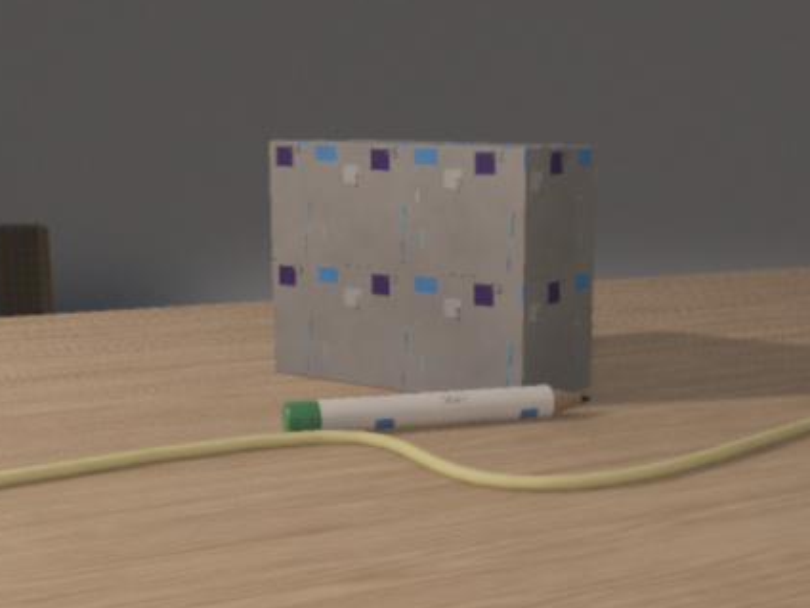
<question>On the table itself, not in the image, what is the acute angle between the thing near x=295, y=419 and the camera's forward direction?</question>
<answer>Approx. 74 degrees</answer>
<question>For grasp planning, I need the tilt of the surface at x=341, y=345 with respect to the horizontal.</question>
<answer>Approx. 90 degrees</answer>
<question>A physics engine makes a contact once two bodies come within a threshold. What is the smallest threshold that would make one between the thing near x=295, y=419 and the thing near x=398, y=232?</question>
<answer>Approx. 1.0 centimetres</answer>
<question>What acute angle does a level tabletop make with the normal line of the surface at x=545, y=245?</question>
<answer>Approx. 0 degrees</answer>
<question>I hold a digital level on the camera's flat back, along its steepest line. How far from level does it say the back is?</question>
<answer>Approx. 82 degrees</answer>
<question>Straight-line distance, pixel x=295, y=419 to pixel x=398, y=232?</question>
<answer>Approx. 13.2 centimetres</answer>
